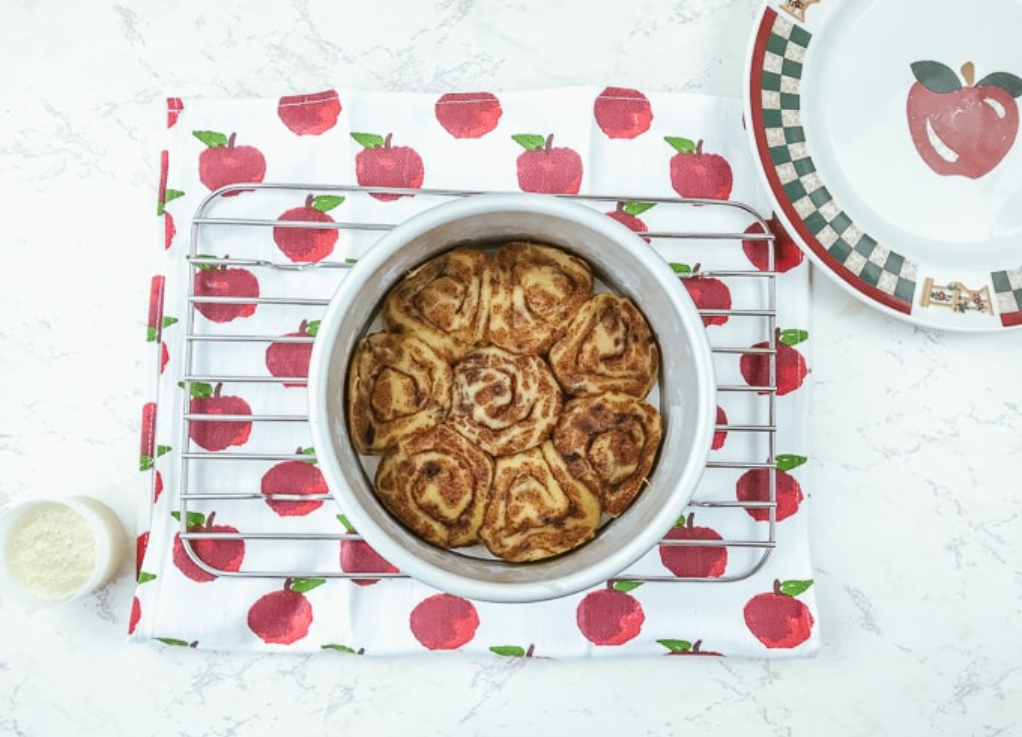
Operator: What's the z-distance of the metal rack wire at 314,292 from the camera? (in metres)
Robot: 0.766 m
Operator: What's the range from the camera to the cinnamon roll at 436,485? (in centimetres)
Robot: 67.5 cm
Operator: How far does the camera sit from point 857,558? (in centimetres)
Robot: 80.5 cm
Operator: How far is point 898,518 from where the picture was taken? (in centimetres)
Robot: 80.7 cm
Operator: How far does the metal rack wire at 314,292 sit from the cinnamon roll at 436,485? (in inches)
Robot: 6.2 in
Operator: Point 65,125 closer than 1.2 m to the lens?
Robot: yes
